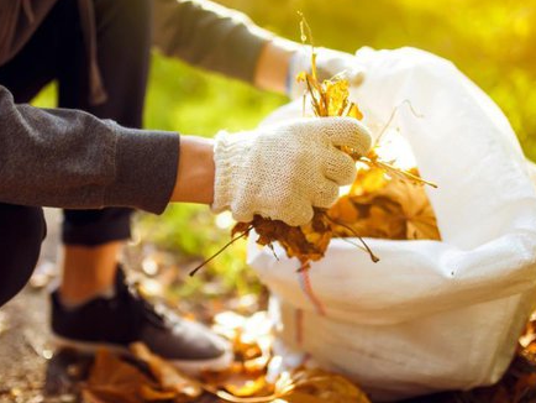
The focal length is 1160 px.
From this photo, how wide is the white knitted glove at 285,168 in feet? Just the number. 0.4
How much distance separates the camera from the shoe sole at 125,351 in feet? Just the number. 5.7
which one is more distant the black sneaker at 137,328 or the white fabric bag black sneaker
